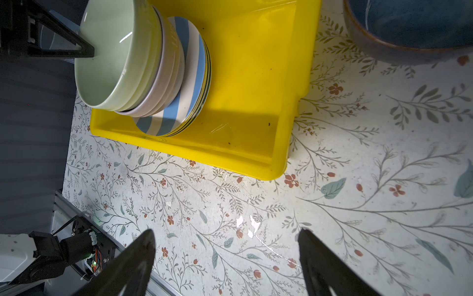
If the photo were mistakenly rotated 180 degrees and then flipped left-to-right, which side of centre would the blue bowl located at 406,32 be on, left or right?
right
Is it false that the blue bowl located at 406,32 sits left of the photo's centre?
yes
